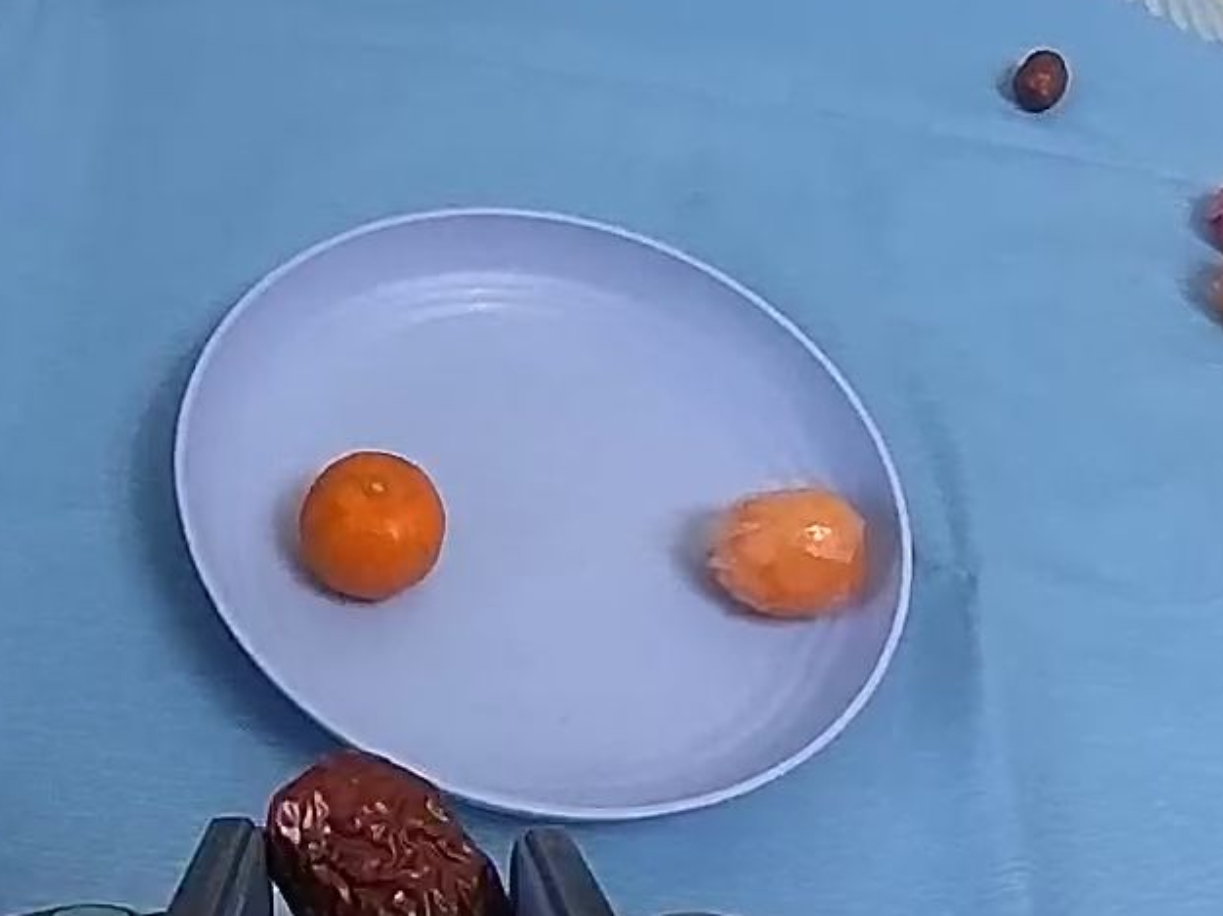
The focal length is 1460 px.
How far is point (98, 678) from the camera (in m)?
0.34
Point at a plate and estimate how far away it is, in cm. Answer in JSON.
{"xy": [587, 387], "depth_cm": 41.9}
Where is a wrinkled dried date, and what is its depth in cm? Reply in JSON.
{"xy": [391, 889], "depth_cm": 13.2}
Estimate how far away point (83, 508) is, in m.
0.37
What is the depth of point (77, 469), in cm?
37.9
